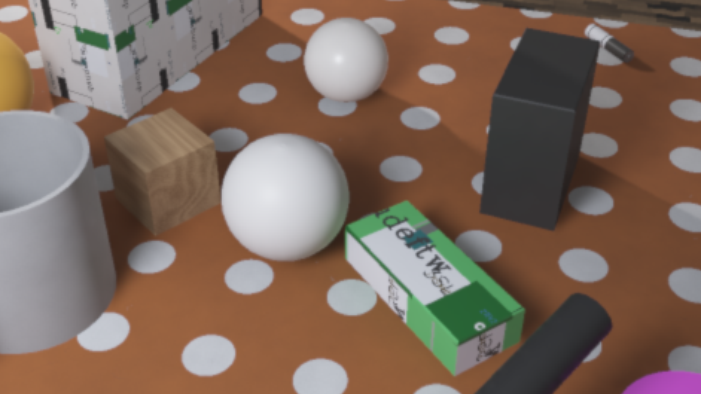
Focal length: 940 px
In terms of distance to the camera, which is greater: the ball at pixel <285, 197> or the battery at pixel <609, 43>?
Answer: The battery.
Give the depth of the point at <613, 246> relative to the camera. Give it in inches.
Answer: 20.8 inches.
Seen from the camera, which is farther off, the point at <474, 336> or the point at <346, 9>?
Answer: The point at <346, 9>.
